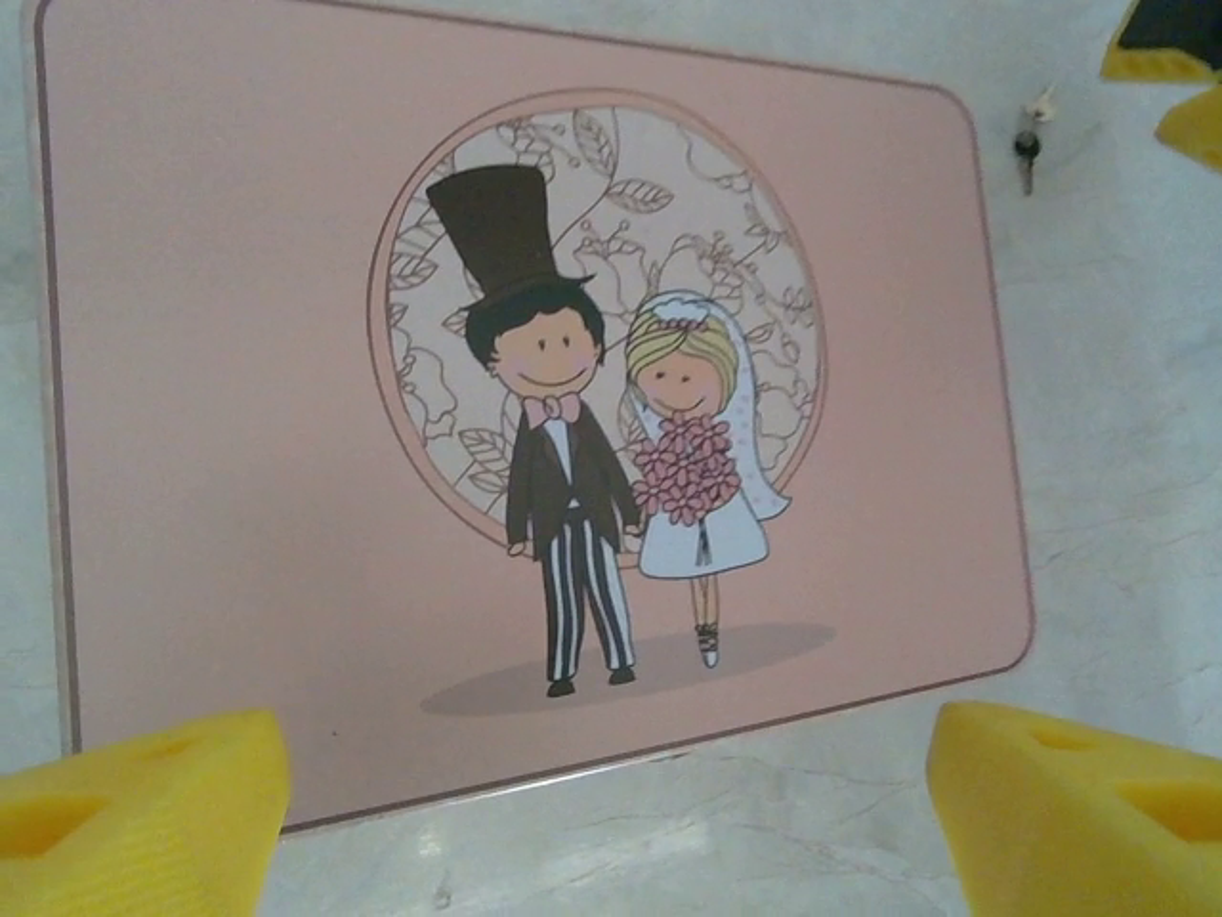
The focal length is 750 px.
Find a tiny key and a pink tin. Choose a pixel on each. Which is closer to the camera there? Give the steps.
Tiny key: pixel (1030, 149), depth ≈ 35.6 cm
Pink tin: pixel (230, 383), depth ≈ 14.9 cm
Depths: 14.9 < 35.6
Closer: pink tin
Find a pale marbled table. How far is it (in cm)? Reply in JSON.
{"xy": [1127, 478], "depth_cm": 36.1}
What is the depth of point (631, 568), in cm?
17.6
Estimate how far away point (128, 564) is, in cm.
14.0
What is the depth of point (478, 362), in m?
0.167
